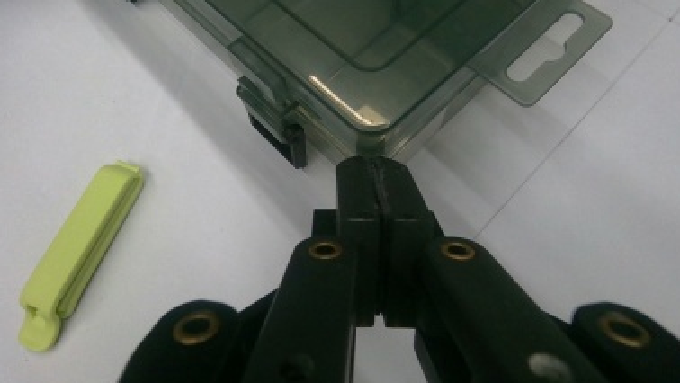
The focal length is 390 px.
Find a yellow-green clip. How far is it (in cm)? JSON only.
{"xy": [56, 285], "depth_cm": 12.4}
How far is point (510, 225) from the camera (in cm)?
13.0
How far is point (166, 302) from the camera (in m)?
0.13
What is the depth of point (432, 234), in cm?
7.6
